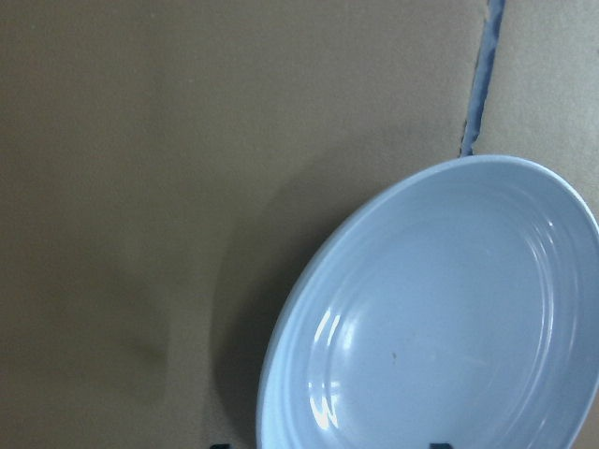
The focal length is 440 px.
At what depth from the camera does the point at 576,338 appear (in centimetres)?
24.5

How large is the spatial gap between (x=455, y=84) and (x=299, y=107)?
0.078m

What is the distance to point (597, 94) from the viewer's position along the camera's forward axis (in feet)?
0.772

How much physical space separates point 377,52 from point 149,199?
10.9 centimetres

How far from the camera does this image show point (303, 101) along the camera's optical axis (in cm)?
17.1

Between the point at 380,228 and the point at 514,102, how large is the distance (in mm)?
100

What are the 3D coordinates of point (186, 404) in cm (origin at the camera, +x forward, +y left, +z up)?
(17.3, 4.5, -7.1)

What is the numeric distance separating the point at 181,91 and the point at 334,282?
94mm

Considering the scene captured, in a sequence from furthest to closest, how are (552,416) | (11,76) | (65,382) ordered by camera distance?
1. (552,416)
2. (65,382)
3. (11,76)

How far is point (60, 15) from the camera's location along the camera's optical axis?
5.29 inches

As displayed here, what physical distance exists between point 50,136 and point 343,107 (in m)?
0.107

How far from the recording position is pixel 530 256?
9.05 inches

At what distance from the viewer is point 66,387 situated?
0.154m

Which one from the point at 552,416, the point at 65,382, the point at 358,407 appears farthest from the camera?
the point at 552,416

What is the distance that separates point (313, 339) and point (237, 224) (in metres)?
0.058

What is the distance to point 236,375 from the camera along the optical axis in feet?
0.590

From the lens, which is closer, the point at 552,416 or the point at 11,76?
the point at 11,76

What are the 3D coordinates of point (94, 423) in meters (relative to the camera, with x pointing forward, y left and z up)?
(0.160, 0.076, -0.073)

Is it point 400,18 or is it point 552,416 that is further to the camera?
point 552,416

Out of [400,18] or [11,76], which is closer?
[11,76]

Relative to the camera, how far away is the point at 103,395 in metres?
0.160

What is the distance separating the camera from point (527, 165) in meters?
0.187

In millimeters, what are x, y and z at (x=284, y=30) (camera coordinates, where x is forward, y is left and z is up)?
(163, 6, 74)
